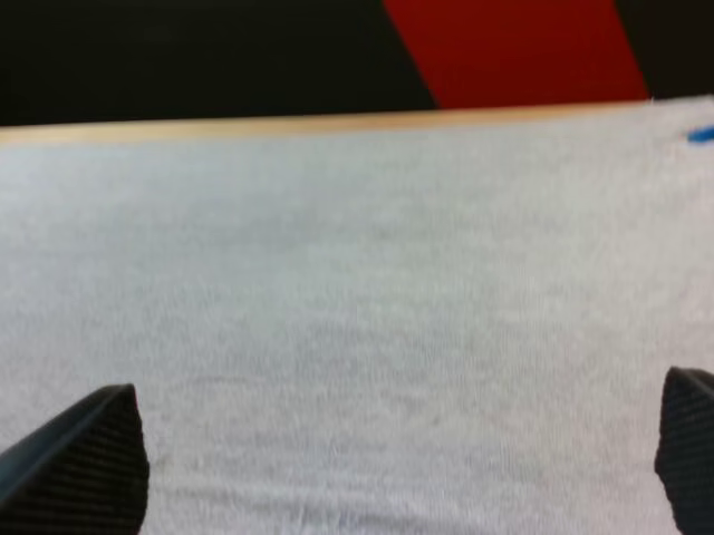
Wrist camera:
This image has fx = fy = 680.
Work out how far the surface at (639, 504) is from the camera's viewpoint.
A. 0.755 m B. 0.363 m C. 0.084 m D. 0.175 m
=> B.
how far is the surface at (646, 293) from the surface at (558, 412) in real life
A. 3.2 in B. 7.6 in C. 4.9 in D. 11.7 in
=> C.
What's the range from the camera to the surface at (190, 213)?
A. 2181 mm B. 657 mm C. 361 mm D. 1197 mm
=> B.
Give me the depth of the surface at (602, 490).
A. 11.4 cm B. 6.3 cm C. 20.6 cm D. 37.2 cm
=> D.
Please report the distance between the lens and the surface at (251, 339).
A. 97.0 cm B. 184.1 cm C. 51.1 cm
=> C.
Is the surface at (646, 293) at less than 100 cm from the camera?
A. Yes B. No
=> A.
